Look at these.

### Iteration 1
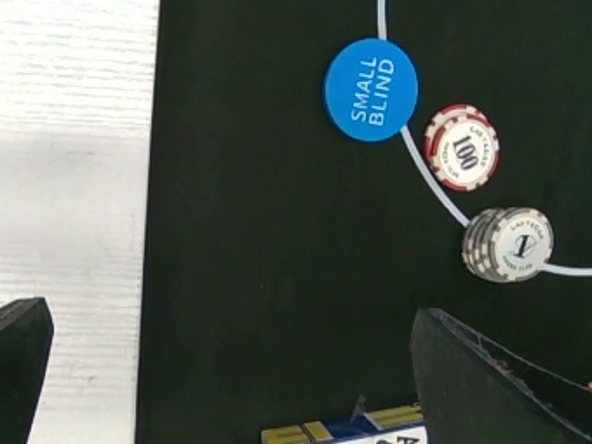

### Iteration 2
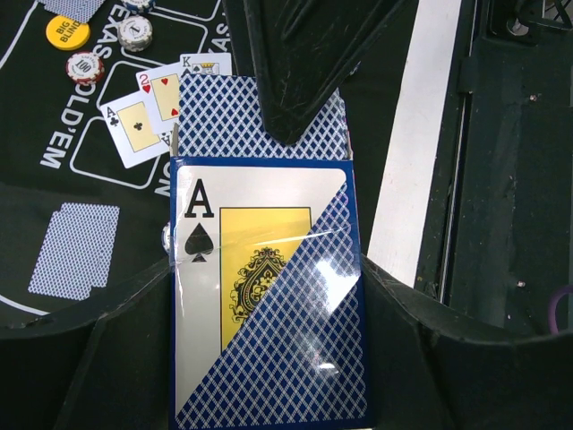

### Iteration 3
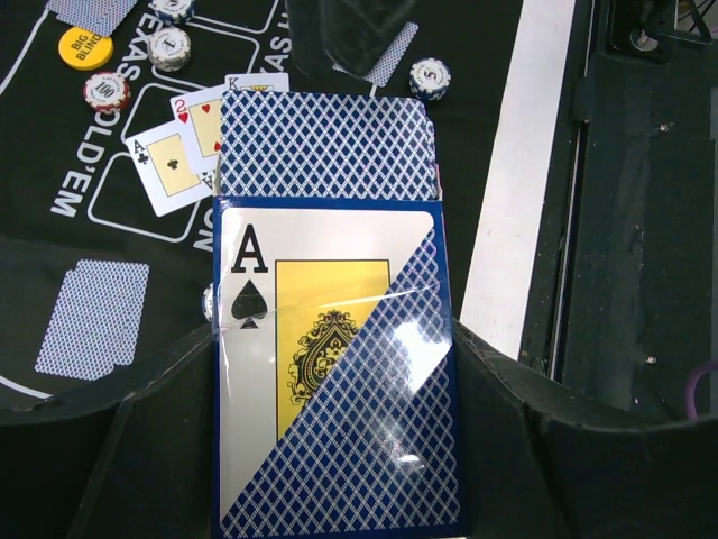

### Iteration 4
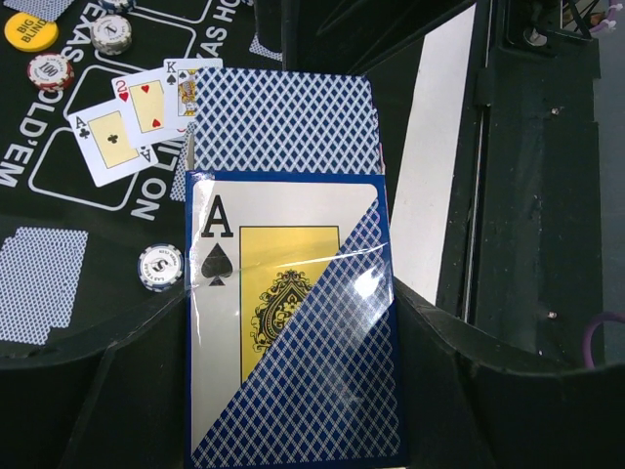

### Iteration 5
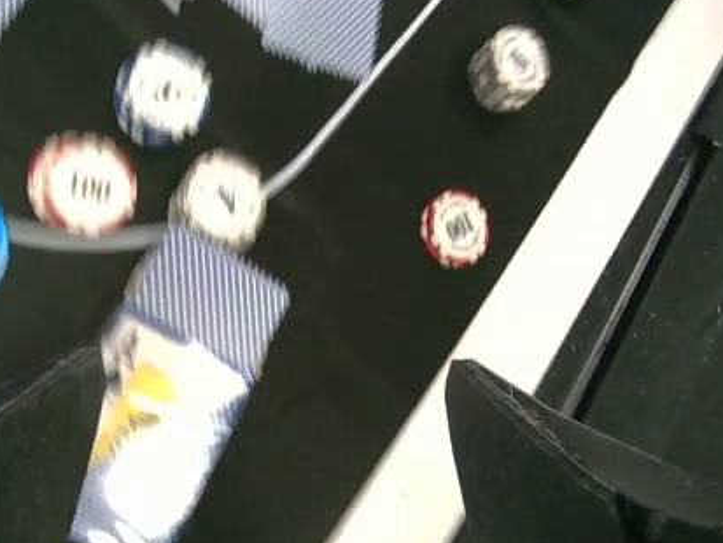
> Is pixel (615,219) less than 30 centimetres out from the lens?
No
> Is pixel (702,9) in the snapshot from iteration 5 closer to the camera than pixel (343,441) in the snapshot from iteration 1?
No
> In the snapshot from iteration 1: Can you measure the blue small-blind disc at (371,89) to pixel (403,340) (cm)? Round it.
14 centimetres
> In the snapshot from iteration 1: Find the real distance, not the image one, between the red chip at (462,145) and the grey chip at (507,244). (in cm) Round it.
6 centimetres
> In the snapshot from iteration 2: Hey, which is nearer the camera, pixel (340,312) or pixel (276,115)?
Pixel (340,312)
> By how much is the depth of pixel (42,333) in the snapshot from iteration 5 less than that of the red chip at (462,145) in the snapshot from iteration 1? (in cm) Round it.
9 centimetres
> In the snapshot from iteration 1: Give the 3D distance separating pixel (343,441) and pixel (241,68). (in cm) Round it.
19 centimetres
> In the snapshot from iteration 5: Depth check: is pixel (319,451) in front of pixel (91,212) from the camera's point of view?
No
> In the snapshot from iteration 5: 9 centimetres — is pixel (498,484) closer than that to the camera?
No
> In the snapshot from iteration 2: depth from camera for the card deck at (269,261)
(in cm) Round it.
12 centimetres
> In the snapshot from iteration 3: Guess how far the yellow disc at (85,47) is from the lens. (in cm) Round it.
43 centimetres
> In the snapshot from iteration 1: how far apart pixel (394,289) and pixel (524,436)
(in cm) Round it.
28 centimetres
